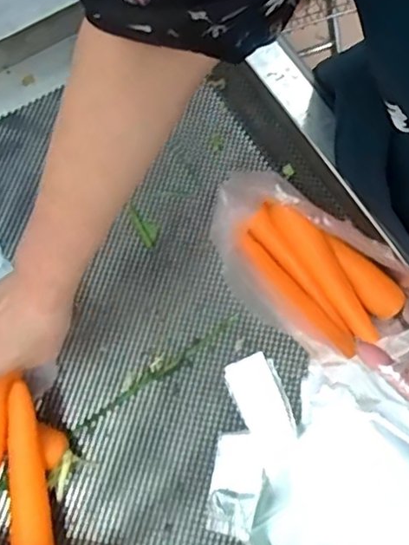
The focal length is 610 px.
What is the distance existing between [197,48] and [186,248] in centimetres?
32.5

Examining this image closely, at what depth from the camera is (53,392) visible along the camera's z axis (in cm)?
63.0

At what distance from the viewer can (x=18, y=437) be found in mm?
577

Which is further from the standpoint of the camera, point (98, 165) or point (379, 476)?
point (379, 476)

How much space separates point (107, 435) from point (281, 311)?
7.96 inches

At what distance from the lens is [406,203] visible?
44.6 cm

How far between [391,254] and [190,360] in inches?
9.41

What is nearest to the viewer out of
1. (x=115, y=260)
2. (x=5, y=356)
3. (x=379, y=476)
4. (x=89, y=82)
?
(x=89, y=82)

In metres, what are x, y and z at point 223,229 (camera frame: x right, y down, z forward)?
(0.016, -0.040, 0.534)

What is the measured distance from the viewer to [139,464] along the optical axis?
633 mm

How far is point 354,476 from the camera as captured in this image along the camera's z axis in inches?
23.47

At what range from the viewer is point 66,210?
43.5 cm

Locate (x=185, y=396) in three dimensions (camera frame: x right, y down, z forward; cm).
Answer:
(-1.9, 11.4, 64.4)

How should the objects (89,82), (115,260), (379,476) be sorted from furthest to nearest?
(115,260) → (379,476) → (89,82)

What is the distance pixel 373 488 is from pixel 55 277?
1.098 ft

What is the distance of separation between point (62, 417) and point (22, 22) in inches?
16.40

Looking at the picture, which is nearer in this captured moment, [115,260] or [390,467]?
[390,467]

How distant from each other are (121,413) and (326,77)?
0.387m

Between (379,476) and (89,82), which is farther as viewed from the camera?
(379,476)

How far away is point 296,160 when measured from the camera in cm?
67.6

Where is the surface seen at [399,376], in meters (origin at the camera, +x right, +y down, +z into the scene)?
(0.131, 0.065, 0.438)

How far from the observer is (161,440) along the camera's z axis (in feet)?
2.093

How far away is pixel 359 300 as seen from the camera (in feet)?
2.056
